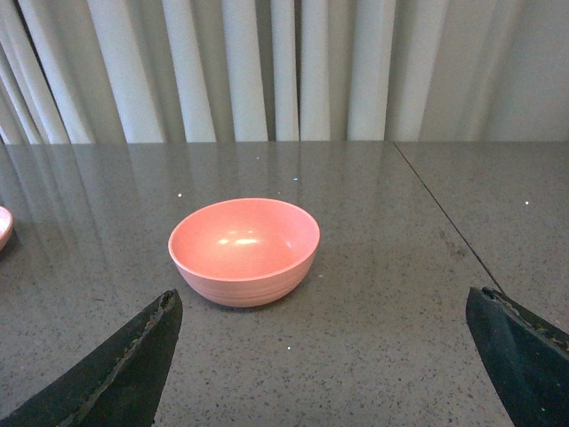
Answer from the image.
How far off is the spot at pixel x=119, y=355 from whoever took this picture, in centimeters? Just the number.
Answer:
7.2
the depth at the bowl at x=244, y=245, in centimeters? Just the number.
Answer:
38.6
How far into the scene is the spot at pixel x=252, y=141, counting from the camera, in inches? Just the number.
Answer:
27.0
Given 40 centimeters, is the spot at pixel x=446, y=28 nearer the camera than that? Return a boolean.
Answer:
false
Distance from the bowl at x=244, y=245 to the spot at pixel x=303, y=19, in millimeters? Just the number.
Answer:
437
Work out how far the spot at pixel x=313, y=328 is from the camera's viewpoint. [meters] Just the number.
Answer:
0.284
